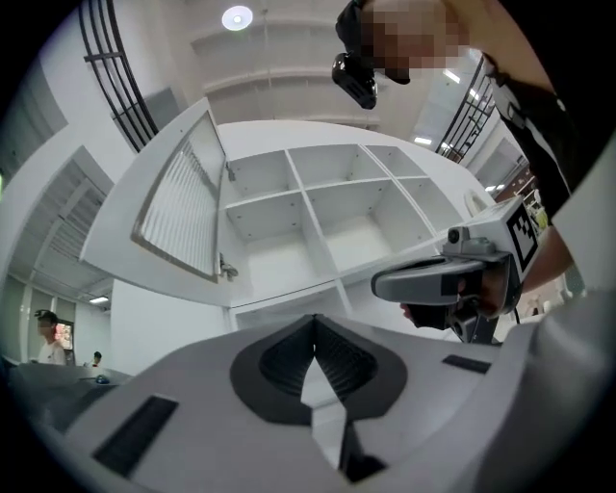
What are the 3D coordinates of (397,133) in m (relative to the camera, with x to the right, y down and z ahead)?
(2.953, -3.766, 3.738)

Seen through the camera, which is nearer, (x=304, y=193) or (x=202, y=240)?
(x=202, y=240)

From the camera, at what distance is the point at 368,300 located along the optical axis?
57.2 centimetres

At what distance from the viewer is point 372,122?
13.051ft

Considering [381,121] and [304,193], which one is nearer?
[304,193]

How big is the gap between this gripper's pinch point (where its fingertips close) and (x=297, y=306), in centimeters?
47.1

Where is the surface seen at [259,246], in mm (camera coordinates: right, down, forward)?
(-235, 10, 650)

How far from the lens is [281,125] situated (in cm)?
134.9

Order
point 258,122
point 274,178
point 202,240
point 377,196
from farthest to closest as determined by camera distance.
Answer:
point 258,122 > point 274,178 > point 377,196 > point 202,240

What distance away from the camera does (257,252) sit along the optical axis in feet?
2.088

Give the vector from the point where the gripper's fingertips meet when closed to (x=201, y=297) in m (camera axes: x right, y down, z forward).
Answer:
(-0.205, 0.041, 0.109)

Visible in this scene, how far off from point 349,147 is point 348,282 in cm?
70.8

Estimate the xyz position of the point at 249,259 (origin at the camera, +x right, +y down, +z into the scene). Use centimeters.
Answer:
(-27.1, 6.6, 62.0)

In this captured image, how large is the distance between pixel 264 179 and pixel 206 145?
0.402 meters

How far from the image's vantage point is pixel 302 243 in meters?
0.668

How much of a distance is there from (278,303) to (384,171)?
679 millimetres

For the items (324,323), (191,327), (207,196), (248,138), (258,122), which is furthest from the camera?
(258,122)

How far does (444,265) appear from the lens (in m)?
0.109

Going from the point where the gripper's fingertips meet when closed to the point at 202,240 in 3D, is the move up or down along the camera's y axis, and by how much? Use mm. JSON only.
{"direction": "up", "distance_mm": 63}

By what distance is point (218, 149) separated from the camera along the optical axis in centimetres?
44.6

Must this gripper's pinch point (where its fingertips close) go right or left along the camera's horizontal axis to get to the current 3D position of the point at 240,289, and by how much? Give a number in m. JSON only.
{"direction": "left", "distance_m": 0.229}

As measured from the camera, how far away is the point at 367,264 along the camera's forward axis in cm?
37.9

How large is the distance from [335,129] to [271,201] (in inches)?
57.28

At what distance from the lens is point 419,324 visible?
0.140 metres

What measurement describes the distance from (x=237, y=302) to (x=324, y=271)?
267 mm

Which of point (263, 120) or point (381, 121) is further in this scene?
point (381, 121)

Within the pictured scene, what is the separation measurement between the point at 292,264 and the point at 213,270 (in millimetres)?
362
